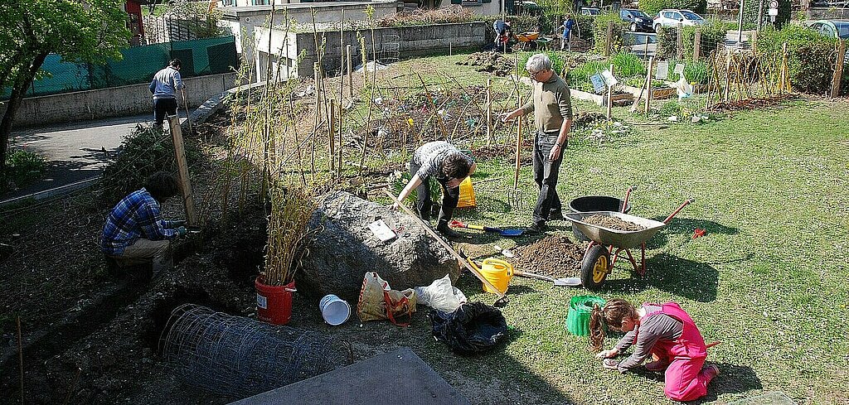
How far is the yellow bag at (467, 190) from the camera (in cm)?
813.3
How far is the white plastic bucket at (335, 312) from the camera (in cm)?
559.8
